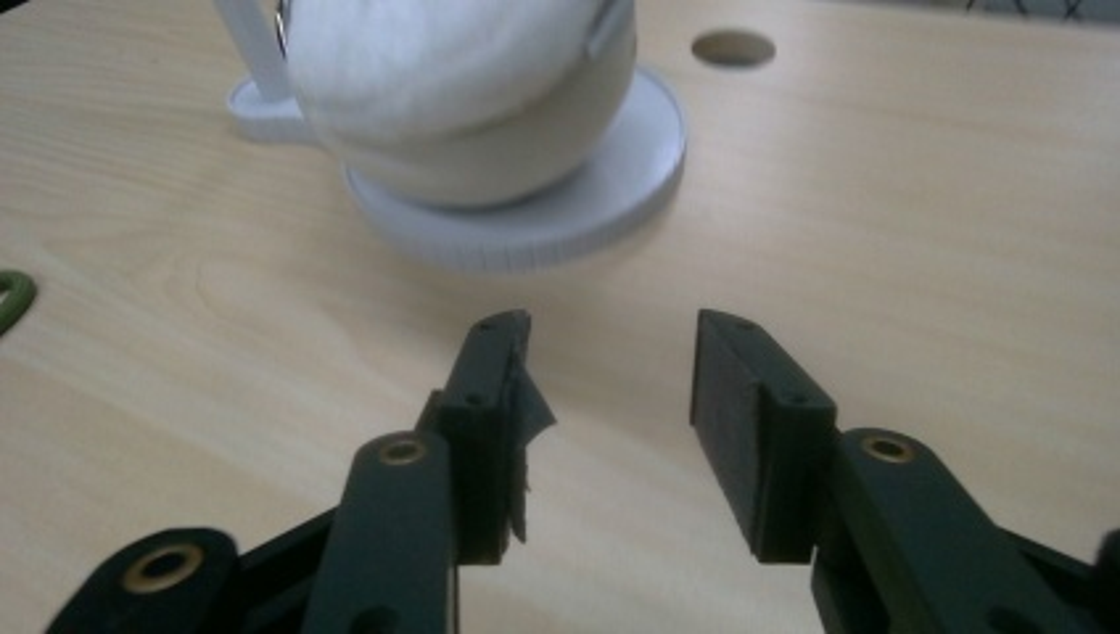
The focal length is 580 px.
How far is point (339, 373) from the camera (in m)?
0.214
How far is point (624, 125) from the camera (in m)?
0.273
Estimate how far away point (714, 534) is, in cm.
16.8
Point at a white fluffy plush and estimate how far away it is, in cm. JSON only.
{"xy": [410, 70], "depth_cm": 16.2}
